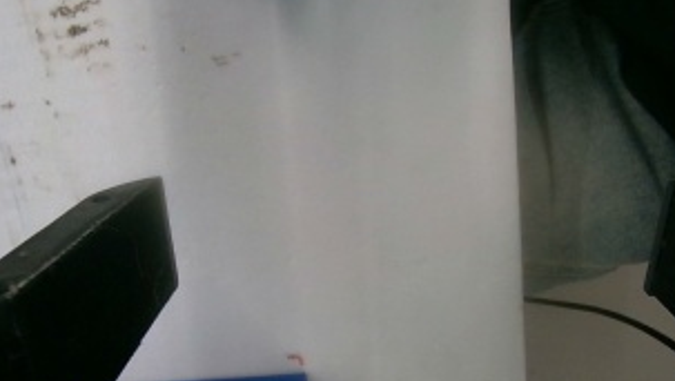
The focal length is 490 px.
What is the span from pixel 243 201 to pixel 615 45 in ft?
0.947

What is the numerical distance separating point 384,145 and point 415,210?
43 mm

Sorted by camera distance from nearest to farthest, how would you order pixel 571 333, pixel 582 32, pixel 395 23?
1. pixel 395 23
2. pixel 582 32
3. pixel 571 333

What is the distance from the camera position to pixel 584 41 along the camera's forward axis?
0.364 m

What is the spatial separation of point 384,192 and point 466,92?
7.4cm

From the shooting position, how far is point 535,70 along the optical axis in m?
0.387

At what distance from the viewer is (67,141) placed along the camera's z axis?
0.939ft

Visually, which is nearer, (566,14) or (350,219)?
(350,219)

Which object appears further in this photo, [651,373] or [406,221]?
[651,373]

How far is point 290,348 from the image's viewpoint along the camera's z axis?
1.016 ft

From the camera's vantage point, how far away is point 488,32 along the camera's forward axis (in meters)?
0.260

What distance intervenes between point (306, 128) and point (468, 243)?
119 mm

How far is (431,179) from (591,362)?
95.7cm

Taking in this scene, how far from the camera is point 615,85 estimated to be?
0.355 metres

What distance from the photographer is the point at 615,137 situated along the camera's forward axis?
36.0 cm

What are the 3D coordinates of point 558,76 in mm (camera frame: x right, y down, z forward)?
(178, -91, 377)

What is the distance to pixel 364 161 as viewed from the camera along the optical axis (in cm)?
28.0

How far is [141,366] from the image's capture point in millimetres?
316

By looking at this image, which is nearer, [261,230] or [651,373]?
[261,230]

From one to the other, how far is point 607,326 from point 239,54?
102.2 cm

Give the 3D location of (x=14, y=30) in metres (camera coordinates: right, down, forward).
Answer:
(-0.179, -0.089, 0.273)

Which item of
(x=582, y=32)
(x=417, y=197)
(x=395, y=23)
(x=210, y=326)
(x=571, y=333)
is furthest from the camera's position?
(x=571, y=333)

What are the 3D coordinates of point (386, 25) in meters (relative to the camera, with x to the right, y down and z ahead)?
(0.027, -0.090, 0.262)
